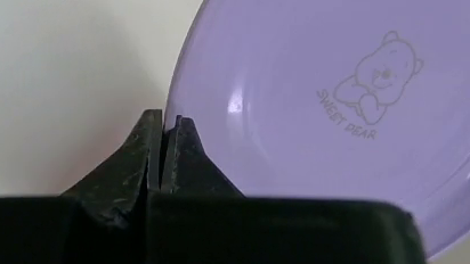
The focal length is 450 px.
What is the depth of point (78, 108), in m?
0.456
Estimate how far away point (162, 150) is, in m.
0.111
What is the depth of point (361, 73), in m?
0.170
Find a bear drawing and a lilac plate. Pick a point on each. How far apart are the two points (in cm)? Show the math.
Bear drawing: pixel (375, 87), depth ≈ 17.6 cm
Lilac plate: pixel (365, 58), depth ≈ 16.7 cm
Difference in the image plane ≈ 1.3 cm
Depth difference = 17.6 - 16.7 = 0.9 cm
Total distance = √(difference in the image plane² + depth difference²) = √(1.3² + 0.9²) = 1.6 cm
